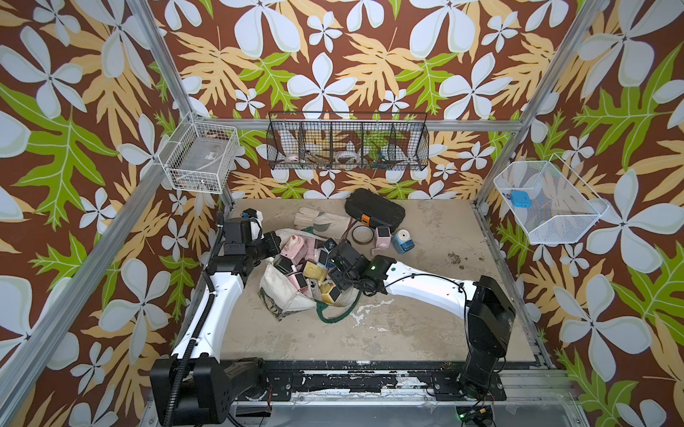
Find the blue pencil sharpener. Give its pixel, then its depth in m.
(403, 242), 1.007 m
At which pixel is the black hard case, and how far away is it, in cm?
(388, 215), 109.5 cm
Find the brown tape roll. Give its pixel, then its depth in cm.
(362, 234), 109.2 cm
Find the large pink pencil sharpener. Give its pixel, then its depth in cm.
(294, 248), 84.5 cm
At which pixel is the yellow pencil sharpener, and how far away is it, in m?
(310, 269), 0.876 m
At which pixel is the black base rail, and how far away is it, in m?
(370, 380), 0.775 m
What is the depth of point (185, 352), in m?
0.41
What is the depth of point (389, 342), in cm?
84.1
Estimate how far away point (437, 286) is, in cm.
51.3
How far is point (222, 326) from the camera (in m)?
0.47
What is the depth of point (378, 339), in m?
0.85
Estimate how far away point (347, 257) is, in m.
0.63
